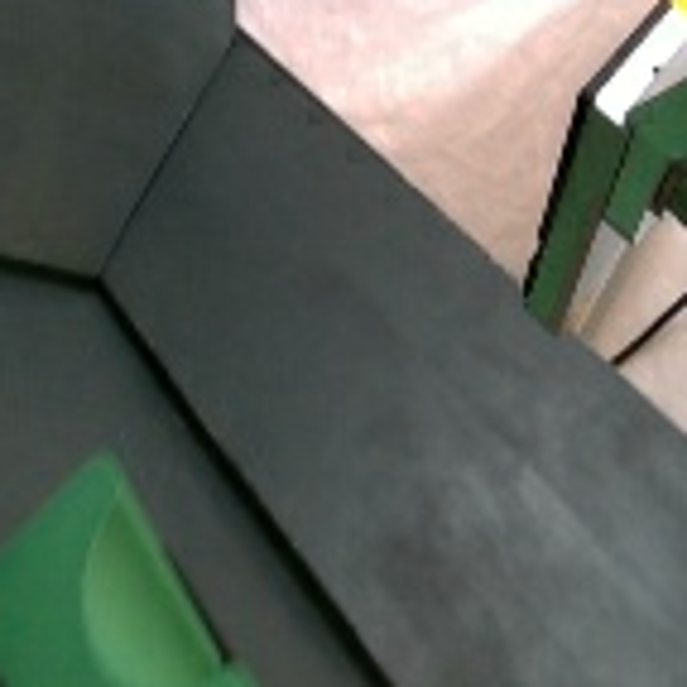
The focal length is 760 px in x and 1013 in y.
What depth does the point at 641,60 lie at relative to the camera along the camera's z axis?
4.08 inches

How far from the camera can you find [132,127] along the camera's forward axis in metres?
0.503

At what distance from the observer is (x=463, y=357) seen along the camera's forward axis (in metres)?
0.449

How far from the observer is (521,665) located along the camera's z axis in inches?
14.36

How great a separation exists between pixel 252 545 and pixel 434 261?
183mm

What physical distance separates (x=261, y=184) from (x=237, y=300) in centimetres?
8.0

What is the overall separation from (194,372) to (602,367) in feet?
0.788

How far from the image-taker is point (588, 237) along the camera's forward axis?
0.377ft

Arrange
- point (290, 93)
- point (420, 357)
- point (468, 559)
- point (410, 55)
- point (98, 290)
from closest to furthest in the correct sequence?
point (468, 559) → point (420, 357) → point (98, 290) → point (290, 93) → point (410, 55)

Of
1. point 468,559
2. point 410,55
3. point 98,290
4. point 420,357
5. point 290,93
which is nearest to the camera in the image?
point 468,559

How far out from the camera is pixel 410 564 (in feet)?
1.272

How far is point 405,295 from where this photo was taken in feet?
1.546

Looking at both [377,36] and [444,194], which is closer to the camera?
[444,194]

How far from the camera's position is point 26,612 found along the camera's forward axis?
0.156m

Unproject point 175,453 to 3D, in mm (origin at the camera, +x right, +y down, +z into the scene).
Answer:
(-89, 43, 404)

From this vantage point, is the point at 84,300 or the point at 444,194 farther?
the point at 444,194

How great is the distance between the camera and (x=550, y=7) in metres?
0.578

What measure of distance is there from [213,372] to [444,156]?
252 millimetres

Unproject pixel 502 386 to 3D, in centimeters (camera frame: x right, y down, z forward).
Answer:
(9.2, 1.8, 44.1)

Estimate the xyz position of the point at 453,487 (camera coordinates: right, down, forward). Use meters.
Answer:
(0.059, 0.056, 0.408)

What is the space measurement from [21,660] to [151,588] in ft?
0.125

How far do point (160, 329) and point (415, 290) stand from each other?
15.8 cm

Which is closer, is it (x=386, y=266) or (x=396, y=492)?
(x=396, y=492)
